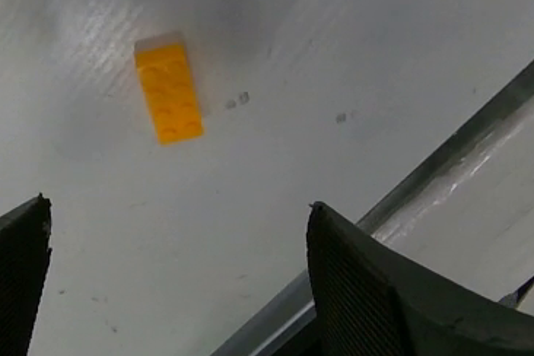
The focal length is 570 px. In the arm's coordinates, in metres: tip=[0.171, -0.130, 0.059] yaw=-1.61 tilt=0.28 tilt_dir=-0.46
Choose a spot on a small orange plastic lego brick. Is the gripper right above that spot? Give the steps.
Small orange plastic lego brick: pixel (164, 72)
Spot straight below the gripper: (165, 107)
Offset right in the picture ≈ 0.000 m
Offset up in the picture ≈ 0.012 m
Picture right, in the arm's axes = (cos(yaw), sin(yaw)) = (cos(-1.61), sin(-1.61)) = (-0.039, -0.999)
Picture up, in the arm's axes = (-sin(yaw), cos(yaw)) = (0.999, -0.039)
Move = offset right × picture right + offset up × picture up = 0.000 × (-0.039, -0.999) + 0.012 × (0.999, -0.039) = (0.012, 0.000) m
Goal = tip + move = (0.171, -0.130) + (0.012, 0.000) = (0.183, -0.130) m
Length of the move = √(0.012² + 0.000²) = 0.012 m
Lined up (within 0.02 m)? 0.012 < 0.02, so yes
